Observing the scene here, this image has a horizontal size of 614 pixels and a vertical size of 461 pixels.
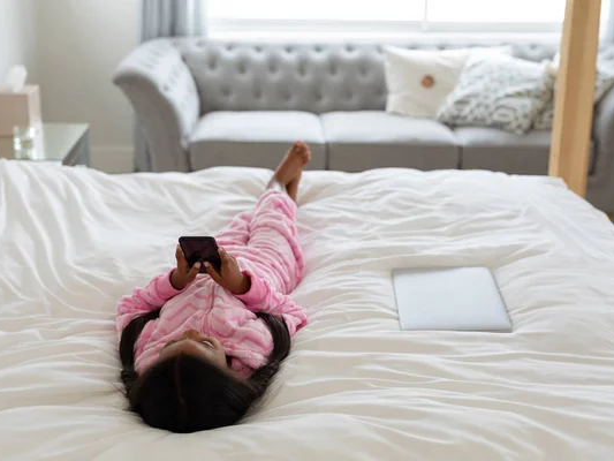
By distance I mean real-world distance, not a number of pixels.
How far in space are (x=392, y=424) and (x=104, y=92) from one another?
149 inches

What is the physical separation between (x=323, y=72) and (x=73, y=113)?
144 cm

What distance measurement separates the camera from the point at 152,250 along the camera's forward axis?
2.29 metres

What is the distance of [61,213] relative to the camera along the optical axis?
8.07 ft

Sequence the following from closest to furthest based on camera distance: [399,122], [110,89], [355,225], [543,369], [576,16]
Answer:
[543,369], [355,225], [576,16], [399,122], [110,89]

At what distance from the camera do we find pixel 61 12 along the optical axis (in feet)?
15.6

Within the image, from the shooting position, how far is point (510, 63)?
4193mm

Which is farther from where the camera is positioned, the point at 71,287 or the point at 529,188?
the point at 529,188

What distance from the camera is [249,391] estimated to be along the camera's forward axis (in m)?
1.62

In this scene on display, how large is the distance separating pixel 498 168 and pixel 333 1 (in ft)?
4.95

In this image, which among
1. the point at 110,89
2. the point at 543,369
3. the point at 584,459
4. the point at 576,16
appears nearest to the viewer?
the point at 584,459

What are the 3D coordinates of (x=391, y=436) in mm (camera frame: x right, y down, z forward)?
(134, 328, 1435)

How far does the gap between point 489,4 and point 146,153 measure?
6.58 ft

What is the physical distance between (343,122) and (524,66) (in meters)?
0.88

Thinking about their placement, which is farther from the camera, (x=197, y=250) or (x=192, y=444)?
(x=197, y=250)

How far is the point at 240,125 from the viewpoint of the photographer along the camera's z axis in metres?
4.06

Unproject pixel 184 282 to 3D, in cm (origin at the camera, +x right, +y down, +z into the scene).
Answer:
(-26, 11, 195)

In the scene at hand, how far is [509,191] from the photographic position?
2613 mm

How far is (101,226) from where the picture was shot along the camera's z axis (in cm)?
245

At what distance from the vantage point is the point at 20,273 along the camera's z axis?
2109 millimetres

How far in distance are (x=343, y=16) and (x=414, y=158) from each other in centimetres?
133

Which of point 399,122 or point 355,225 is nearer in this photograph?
point 355,225

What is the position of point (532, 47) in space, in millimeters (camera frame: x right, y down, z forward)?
(1136, -918, 4530)
